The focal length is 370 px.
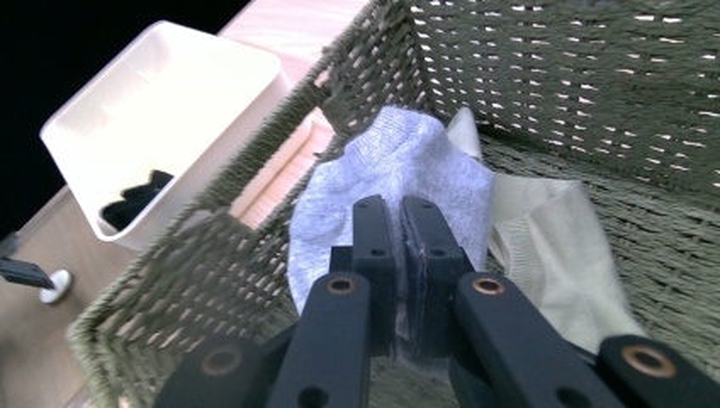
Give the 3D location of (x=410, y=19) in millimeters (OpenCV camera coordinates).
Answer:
(34, -120, 239)

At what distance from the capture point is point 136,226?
0.264m

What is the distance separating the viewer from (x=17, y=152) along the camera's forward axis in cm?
47.0

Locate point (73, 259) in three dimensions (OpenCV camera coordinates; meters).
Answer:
(-0.313, 0.061, 0.402)

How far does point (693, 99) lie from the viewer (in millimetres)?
167

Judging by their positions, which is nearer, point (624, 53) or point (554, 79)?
point (624, 53)

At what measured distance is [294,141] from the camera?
343mm

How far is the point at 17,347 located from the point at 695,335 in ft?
1.754

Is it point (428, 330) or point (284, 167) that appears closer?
point (428, 330)

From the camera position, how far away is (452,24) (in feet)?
0.729

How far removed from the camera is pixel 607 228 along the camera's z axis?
0.213 m

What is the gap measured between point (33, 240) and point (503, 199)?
0.549 metres

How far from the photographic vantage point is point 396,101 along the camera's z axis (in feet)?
0.870

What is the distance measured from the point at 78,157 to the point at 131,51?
0.148m

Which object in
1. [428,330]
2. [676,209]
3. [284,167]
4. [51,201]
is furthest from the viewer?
[51,201]

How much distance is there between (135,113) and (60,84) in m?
0.116

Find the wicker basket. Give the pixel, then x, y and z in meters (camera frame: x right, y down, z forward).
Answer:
(593, 94), at (0.127, -0.059, 0.198)

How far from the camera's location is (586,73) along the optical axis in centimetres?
19.2

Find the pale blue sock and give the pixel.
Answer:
(399, 167)
